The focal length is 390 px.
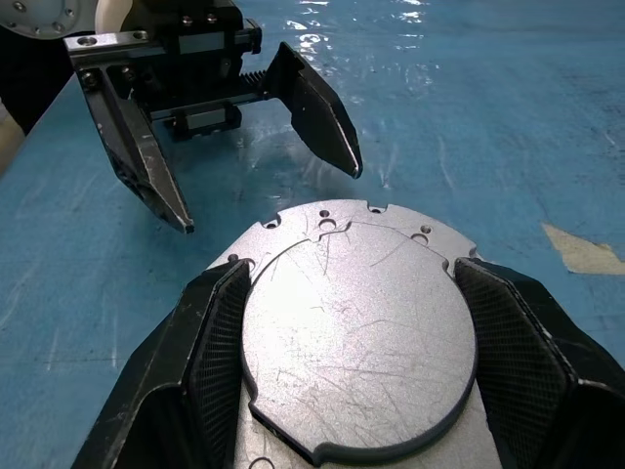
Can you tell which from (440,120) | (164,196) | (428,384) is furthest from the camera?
(440,120)

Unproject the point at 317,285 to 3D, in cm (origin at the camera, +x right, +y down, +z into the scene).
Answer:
(0.2, 1.2, 9.1)

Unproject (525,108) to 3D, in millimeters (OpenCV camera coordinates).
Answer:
(141, -82, 247)

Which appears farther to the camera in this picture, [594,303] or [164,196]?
[594,303]

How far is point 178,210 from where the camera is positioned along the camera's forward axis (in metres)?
0.12

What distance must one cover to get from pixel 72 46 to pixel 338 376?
14.7 centimetres

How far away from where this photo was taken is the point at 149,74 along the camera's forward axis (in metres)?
0.16

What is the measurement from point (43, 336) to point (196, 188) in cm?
9.1

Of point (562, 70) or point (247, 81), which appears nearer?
point (247, 81)

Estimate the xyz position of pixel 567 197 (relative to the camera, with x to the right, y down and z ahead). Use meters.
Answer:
(0.130, -0.019, 0.191)

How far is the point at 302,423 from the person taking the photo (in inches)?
2.73

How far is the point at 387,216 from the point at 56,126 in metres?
0.23

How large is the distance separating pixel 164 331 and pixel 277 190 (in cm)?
13.1

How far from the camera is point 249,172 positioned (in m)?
0.20

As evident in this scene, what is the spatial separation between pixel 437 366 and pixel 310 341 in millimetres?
26

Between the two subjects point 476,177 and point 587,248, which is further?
point 476,177

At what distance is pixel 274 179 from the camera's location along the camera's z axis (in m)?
0.20

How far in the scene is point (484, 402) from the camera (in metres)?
0.08

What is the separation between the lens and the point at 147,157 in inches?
5.06

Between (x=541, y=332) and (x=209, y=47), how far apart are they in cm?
15.6

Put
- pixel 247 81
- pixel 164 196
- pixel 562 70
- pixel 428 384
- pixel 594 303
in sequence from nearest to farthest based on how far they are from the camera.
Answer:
pixel 428 384, pixel 164 196, pixel 594 303, pixel 247 81, pixel 562 70

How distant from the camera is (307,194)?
19.1 cm

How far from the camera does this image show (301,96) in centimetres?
17.2
